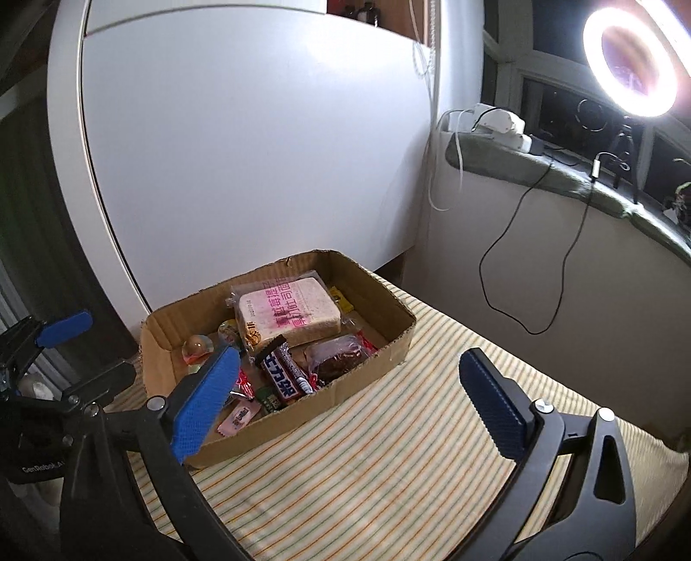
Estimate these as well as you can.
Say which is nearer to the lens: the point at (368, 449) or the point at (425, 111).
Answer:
point at (368, 449)
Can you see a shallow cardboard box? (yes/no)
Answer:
Yes.
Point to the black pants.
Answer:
No black pants in view.
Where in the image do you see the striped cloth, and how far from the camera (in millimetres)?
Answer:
(388, 452), 197 millimeters
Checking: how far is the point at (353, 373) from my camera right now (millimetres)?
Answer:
203
